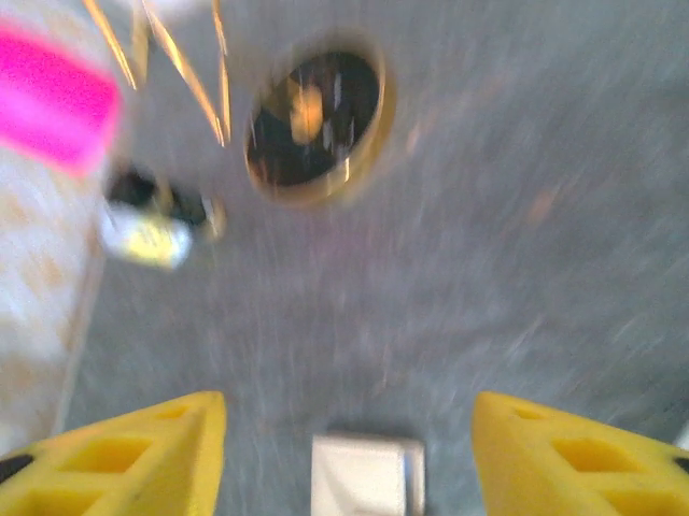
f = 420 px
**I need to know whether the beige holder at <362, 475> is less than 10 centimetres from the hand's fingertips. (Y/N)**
N

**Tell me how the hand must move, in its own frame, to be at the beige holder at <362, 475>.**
right: 0.8 centimetres, down: 17.1 centimetres and forward: 11.0 centimetres

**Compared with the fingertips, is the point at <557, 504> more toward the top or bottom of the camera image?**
bottom

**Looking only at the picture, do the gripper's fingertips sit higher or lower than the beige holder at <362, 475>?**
higher

